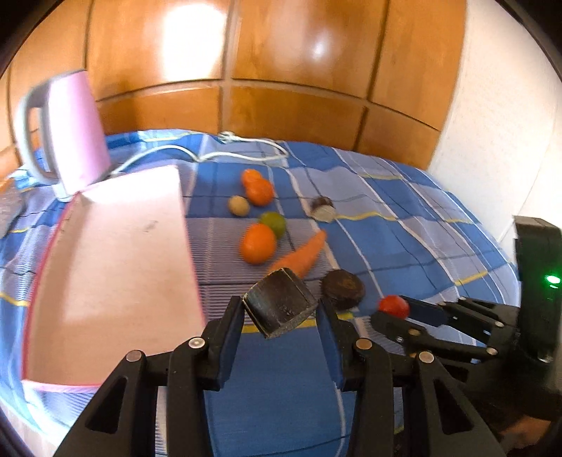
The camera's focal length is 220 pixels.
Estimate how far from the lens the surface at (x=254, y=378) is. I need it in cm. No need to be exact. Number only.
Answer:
14
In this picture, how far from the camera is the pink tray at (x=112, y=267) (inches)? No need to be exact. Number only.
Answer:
7
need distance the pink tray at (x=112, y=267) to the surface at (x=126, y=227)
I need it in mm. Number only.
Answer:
67
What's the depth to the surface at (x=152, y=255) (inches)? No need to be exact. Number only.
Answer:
8
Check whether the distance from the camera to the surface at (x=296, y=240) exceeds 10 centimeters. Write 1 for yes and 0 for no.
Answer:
1
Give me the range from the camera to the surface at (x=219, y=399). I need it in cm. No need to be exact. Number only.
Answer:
12
